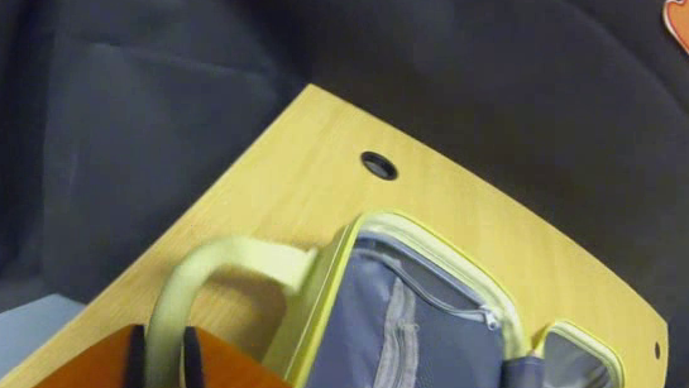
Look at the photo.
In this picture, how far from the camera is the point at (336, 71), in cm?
I'd say 59.3 cm.
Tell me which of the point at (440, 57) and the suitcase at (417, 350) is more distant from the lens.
The point at (440, 57) is farther.
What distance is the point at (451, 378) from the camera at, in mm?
I'd estimate 283 mm.
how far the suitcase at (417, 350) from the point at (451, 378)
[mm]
Roughly 45 mm in a straight line.
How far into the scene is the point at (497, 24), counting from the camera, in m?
Approximately 0.486 m.
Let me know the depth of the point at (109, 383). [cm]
9.1 cm from the camera.
